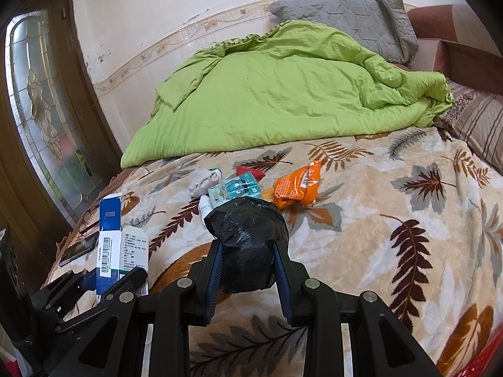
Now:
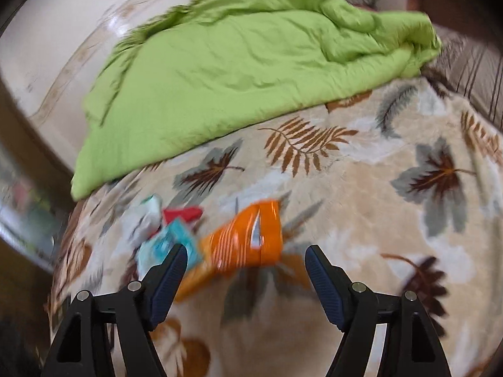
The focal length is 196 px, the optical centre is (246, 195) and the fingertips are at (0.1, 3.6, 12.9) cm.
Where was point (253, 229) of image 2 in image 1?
[303, 177]
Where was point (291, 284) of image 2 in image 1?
[319, 223]
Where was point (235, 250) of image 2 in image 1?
[291, 188]
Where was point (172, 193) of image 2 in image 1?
[232, 171]
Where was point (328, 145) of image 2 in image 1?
[351, 156]
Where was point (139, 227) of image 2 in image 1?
[208, 179]
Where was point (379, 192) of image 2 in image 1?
[381, 184]
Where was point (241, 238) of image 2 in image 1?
[295, 182]
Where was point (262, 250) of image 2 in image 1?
[307, 191]
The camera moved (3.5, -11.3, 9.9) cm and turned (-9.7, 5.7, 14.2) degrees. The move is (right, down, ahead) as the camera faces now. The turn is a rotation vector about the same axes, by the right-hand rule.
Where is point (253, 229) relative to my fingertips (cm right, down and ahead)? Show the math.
Match in image 1: (303, 177)
Lens distortion: small
With the camera's turn undone = (303, 177) rotated by (9.7, -5.7, -14.2) degrees = (274, 132)
Disparity in y = 132 - 229 = -97 px
Pixels from centre = 132 - 195 = -63 px
Depth = (focal length · move down - pixels from centre · move ahead) / disparity = (196 · (-11.3) - (-63) · 9.9) / (-97) = (-2214.8 - (-623.7)) / (-97) = -1591.1 / (-97) = 16.4 cm
Right of the camera = (x - centre x) · depth / focal length = (253 - 246) · 16.4 / 196 = 0.6 cm
Down from the camera = (y - centre y) · depth / focal length = (229 - 195) · 16.4 / 196 = 2.8 cm
Offset = (right, down, depth) - fingertips = (0.6, 2.8, 16.4) - (0.1, 3.6, 12.9) = (0.5, -0.8, 3.5) cm
Would the fingertips close on that exact spot? no
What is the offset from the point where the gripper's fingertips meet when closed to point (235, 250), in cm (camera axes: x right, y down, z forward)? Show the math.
Match in image 1: (291, 188)
Lens distortion: small
With the camera's turn undone = (291, 188) rotated by (9.7, -5.7, -14.2) degrees = (265, 146)
Disparity in y = 146 - 250 = -104 px
Pixels from centre = 146 - 195 = -49 px
Depth = (focal length · move down - pixels from centre · move ahead) / disparity = (196 · (-11.3) - (-49) · 9.9) / (-104) = (-2214.8 - (-485.1)) / (-104) = -1729.7 / (-104) = 16.6 cm
Right of the camera ≈ -0.9 cm
Down from the camera ≈ 4.8 cm
Offset = (right, down, depth) - fingertips = (-0.9, 4.8, 16.6) - (0.1, 3.6, 12.9) = (-1.0, 1.2, 3.7) cm
Would the fingertips close on that exact spot? no
